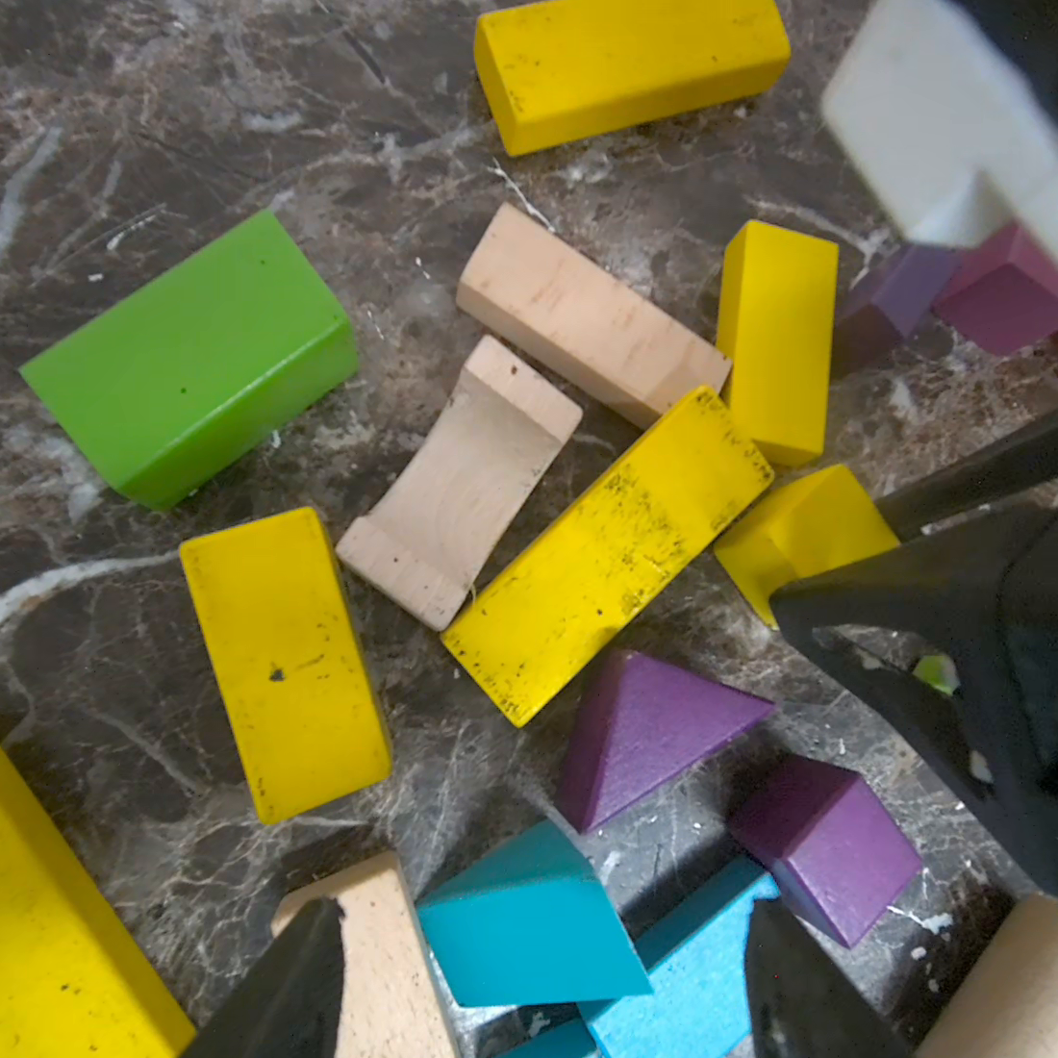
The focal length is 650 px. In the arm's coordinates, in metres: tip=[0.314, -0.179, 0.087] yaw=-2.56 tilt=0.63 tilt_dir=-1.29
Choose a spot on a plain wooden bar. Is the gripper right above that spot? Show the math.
Plain wooden bar: at (397, 1001)
Spot straight below the gripper: (480, 811)
Error right in the picture: about -0.020 m
Error up in the picture: about -0.036 m
Picture right, in the arm's axes = (cos(yaw), sin(yaw)) = (cos(-2.56), sin(-2.56)) = (-0.836, -0.549)
Picture up, in the arm's axes = (-sin(yaw), cos(yaw)) = (0.549, -0.836)
Move = error right * picture right + error up * picture up = -0.020 * (-0.836, -0.549) + (-0.036) * (0.549, -0.836) = (-0.003, 0.041) m
Goal = tip + move = (0.314, -0.179) + (-0.003, 0.041) = (0.311, -0.138) m
Length of the move = sqrt((-0.003)^2 + 0.041^2) = 0.041 m
Lined up (within 0.02 m)? 0.041 >= 0.02, so no
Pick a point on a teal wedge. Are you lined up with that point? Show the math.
Teal wedge: at (527, 935)
Spot straight below the gripper: (480, 811)
Error right in the picture: about 0.009 m
Error up in the picture: about -0.021 m
Picture right, in the arm's axes = (cos(yaw), sin(yaw)) = (cos(-2.56), sin(-2.56)) = (-0.836, -0.549)
Picture up, in the arm's axes = (-sin(yaw), cos(yaw)) = (0.549, -0.836)
Move = error right * picture right + error up * picture up = 0.009 * (-0.836, -0.549) + (-0.021) * (0.549, -0.836) = (-0.019, 0.013) m
Goal = tip + move = (0.314, -0.179) + (-0.019, 0.013) = (0.295, -0.166) m
Length of the move = sqrt((-0.019)^2 + 0.013^2) = 0.023 m
Lined up (within 0.02 m)? 0.023 >= 0.02, so no
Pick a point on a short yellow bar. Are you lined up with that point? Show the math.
Short yellow bar: at (778, 340)
Spot straight below the gripper: (480, 811)
Error right in the picture: about 0.082 m
Error up in the picture: about 0.122 m
Picture right, in the arm's axes = (cos(yaw), sin(yaw)) = (cos(-2.56), sin(-2.56)) = (-0.836, -0.549)
Picture up, in the arm's axes = (-sin(yaw), cos(yaw)) = (0.549, -0.836)
Move = error right * picture right + error up * picture up = 0.082 * (-0.836, -0.549) + 0.122 * (0.549, -0.836) = (-0.002, -0.147) m
Goal = tip + move = (0.314, -0.179) + (-0.002, -0.147) = (0.312, -0.326) m
Length of the move = sqrt((-0.002)^2 + (-0.147)^2) = 0.147 m
Lined up (within 0.02 m)? 0.147 >= 0.02, so no
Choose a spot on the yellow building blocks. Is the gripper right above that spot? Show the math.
Yellow building blocks: at (282, 662)
Spot straight below the gripper: (480, 811)
Error right in the picture: about -0.045 m
Error up in the picture: about 0.037 m
Picture right, in the arm's axes = (cos(yaw), sin(yaw)) = (cos(-2.56), sin(-2.56)) = (-0.836, -0.549)
Picture up, in the arm's axes = (-sin(yaw), cos(yaw)) = (0.549, -0.836)
Move = error right * picture right + error up * picture up = -0.045 * (-0.836, -0.549) + 0.037 * (0.549, -0.836) = (0.058, -0.006) m
Goal = tip + move = (0.314, -0.179) + (0.058, -0.006) = (0.372, -0.185) m
Length of the move = sqrt(0.058^2 + (-0.006)^2) = 0.058 m
Lined up (within 0.02 m)? 0.058 >= 0.02, so no
